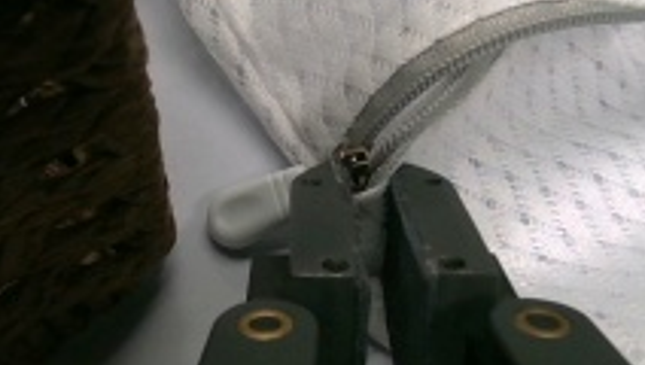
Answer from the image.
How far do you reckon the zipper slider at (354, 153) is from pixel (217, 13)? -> About 35 mm
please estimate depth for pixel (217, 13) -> About 111 mm
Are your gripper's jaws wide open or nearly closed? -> Your gripper's jaws are nearly closed, with a narrow gap between them.
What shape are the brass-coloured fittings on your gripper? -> Round rings
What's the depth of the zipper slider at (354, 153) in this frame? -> About 101 mm
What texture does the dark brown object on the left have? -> A rough, woven texture
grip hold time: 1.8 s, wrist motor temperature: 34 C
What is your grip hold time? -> 1.8 s
